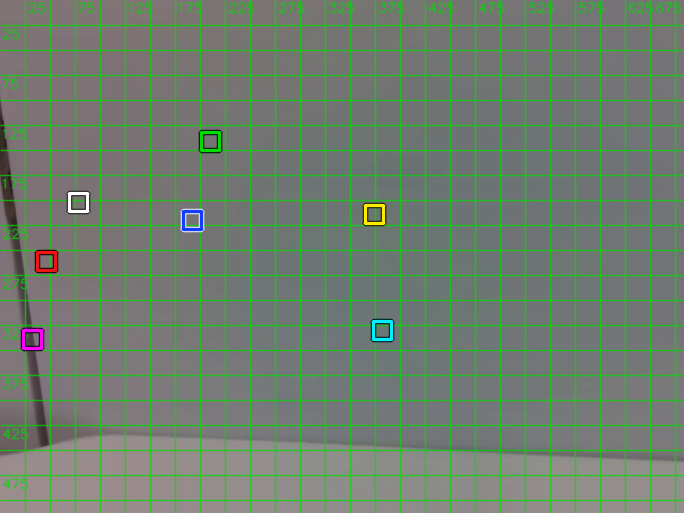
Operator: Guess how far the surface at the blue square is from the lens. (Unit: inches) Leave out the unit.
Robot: 12.0
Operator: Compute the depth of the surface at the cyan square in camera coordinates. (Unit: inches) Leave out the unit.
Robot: 12.3
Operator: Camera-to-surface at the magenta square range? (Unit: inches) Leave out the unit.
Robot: 12.9
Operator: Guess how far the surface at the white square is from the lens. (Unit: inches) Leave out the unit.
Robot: 12.0
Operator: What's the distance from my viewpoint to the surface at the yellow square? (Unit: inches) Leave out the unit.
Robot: 11.7
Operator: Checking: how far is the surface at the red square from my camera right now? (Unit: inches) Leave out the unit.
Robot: 12.4
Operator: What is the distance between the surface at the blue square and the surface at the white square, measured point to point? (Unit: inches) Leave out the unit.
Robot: 2.1
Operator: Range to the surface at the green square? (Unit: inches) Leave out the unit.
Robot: 11.6
